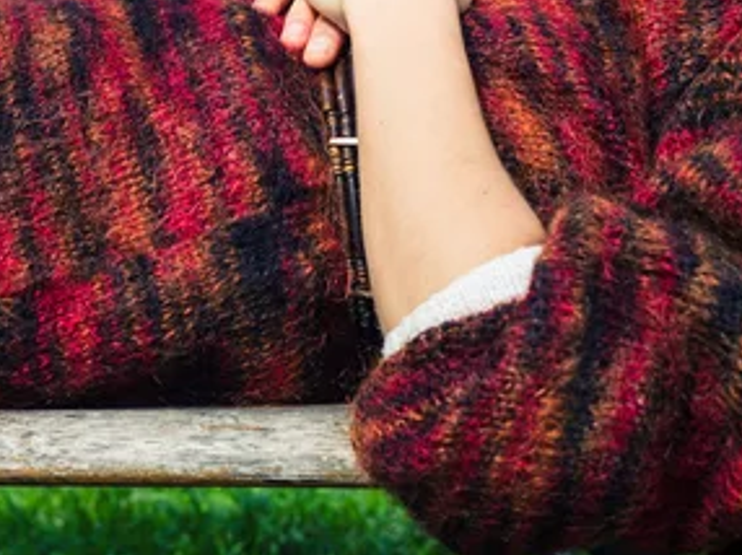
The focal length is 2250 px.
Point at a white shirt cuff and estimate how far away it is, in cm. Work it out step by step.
Location: (468, 296)
Edges: (385, 343), (538, 258)
Size in the image = √((538 - 385)² + (343 - 258)²) = 175 px
Real size ≈ 8.7 cm
Depth = focal length × real size / size in the image = 2250 × 8.7 / 175 = 111.9 cm
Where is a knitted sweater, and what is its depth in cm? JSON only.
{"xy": [81, 193], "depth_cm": 123.7}
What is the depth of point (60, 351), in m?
1.214
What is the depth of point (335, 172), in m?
1.239
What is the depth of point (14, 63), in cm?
125.7
